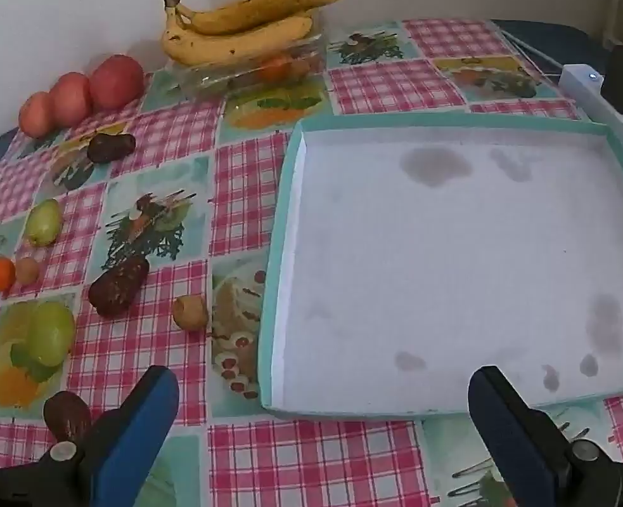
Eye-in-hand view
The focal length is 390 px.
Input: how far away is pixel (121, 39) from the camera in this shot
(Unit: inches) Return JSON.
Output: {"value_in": 18.8}
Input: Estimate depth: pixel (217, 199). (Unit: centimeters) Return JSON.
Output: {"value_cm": 32.6}
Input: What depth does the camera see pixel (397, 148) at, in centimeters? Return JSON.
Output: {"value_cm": 32.0}
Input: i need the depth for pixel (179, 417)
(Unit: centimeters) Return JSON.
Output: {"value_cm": 22.2}
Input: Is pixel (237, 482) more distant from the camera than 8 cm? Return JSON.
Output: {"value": true}
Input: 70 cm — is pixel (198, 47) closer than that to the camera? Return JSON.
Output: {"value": true}
